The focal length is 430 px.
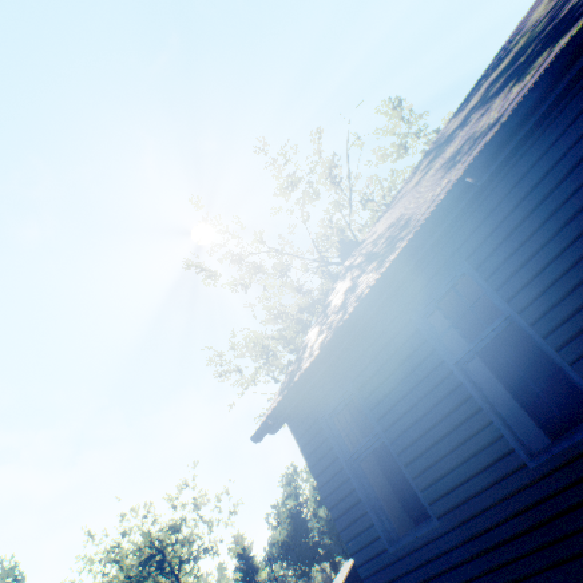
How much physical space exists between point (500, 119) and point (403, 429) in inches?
157

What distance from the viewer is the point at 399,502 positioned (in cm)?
642

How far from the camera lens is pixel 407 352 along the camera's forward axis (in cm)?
583

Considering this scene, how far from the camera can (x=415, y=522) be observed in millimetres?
6235

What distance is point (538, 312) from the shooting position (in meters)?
4.59

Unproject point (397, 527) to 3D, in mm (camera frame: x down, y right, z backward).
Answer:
(3793, 1691, -7177)

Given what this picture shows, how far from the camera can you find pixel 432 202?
5570 mm

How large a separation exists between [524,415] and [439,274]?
7.97 m

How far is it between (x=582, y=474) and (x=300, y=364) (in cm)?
461

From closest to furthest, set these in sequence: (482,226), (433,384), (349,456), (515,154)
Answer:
1. (515,154)
2. (482,226)
3. (433,384)
4. (349,456)

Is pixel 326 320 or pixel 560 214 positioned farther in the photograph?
pixel 326 320

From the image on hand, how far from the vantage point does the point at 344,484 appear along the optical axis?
6742 millimetres

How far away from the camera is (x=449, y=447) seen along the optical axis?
5382 millimetres

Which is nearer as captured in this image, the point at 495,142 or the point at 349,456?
the point at 495,142

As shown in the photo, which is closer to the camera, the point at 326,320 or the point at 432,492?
the point at 432,492

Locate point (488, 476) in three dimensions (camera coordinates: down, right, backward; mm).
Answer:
(2066, 2196, -5027)

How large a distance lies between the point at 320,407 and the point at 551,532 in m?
3.40

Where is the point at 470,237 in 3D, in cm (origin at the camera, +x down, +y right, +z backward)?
(-65, 208, -514)

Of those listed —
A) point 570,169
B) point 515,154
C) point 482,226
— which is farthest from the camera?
point 482,226

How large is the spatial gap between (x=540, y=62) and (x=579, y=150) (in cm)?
119

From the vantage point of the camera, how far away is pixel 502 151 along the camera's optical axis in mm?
4539

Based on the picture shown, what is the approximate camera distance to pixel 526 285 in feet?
15.3

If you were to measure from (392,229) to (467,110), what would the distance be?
310 centimetres
